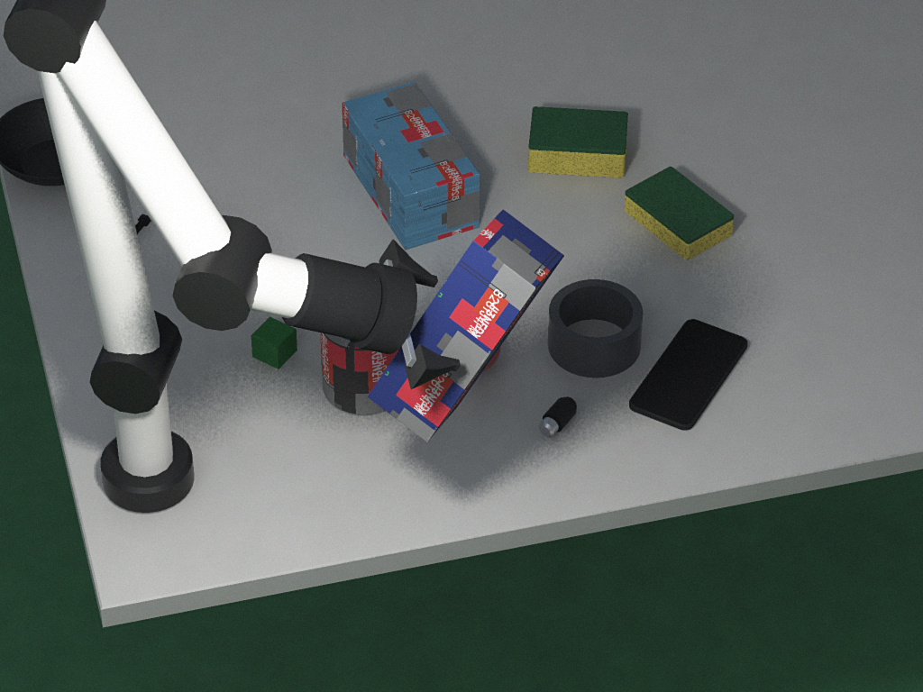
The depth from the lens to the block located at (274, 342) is 3.04m.
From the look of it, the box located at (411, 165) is 3.17m from the camera.
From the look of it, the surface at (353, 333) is 2.65m from the camera.
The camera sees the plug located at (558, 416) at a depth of 2.99m.
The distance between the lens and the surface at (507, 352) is 3.08m.
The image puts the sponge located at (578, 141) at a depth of 3.26m.
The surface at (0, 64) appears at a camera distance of 3.41m.
